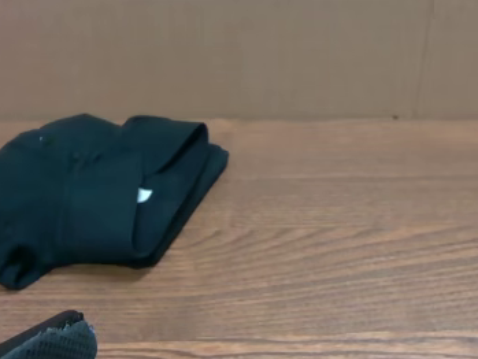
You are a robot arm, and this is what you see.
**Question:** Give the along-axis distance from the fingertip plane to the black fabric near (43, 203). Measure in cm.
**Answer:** 24.1

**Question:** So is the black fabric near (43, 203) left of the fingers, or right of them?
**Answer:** left

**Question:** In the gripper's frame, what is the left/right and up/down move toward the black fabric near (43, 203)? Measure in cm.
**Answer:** 21.1 to the left, 10.3 down

